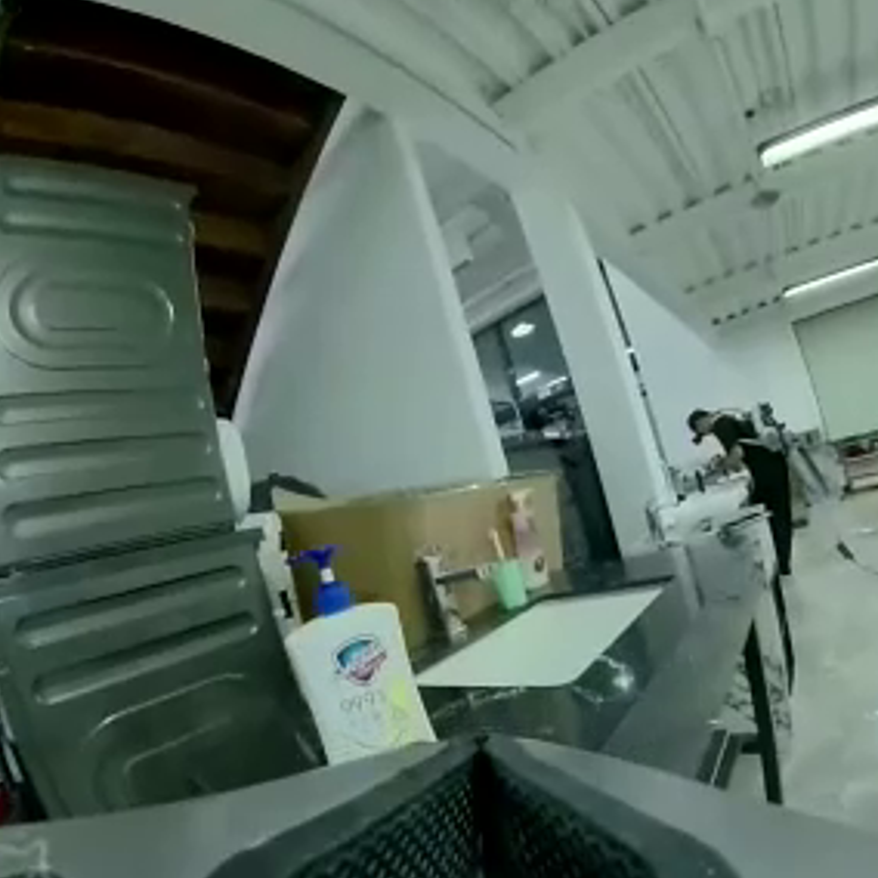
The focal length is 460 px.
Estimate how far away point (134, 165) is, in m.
1.238
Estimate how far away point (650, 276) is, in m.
3.948
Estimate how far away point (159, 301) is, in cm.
80.8
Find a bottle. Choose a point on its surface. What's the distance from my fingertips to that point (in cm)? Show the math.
Where the fingertips would meet: pixel (452, 727), depth ≈ 10.7 cm
Bottle: pixel (363, 681), depth ≈ 34.0 cm
Ahead = object depth - fingertip depth = 34.0 - 10.7 = 23.3 cm
Right of the fingertips ≈ -8.4 cm
Down from the fingertips ≈ 8.0 cm
Straight-line distance = √(ahead² + right² + down²) = √(23.3² + (-8.4)² + 8.0²) = 26.0 cm
